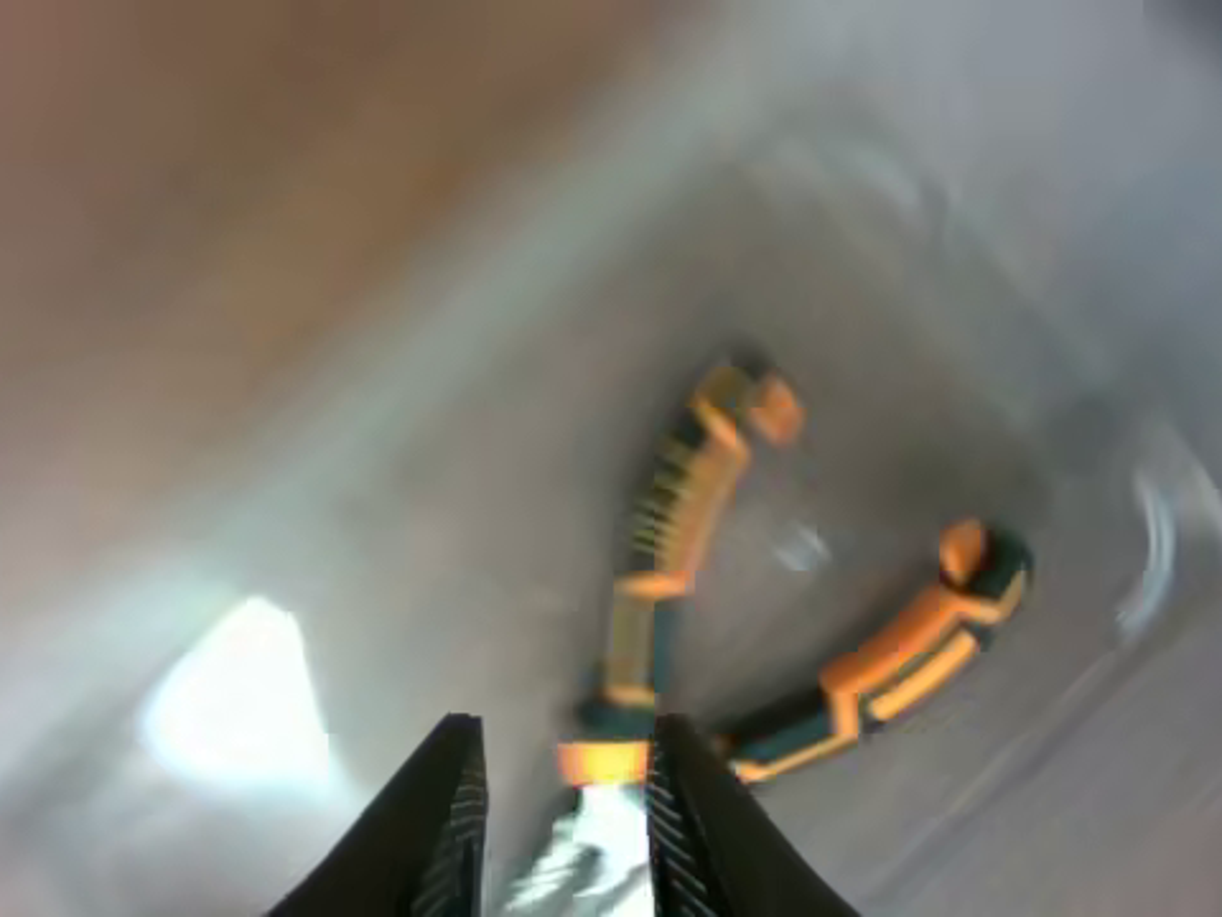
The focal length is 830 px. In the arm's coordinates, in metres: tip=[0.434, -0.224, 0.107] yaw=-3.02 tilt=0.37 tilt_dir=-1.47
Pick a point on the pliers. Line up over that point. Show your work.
Pliers: pixel (696, 508)
Spot straight below the gripper: (566, 562)
Gap right in the picture ≈ 0.032 m
Gap up in the picture ≈ 0.013 m
Picture right, in the arm's axes = (cos(yaw), sin(yaw)) = (cos(-3.02), sin(-3.02)) = (-0.993, -0.121)
Picture up, in the arm's axes = (-sin(yaw), cos(yaw)) = (0.121, -0.993)
Move = gap right × picture right + gap up × picture up = 0.032 × (-0.993, -0.121) + 0.013 × (0.121, -0.993) = (-0.030, -0.017) m
Goal = tip + move = (0.434, -0.224) + (-0.030, -0.017) = (0.404, -0.241) m
Distance to move = √((-0.030)² + (-0.017)²) = 0.034 m
Lined up before moving (within 0.02 m)? 0.034 ≥ 0.02, so no
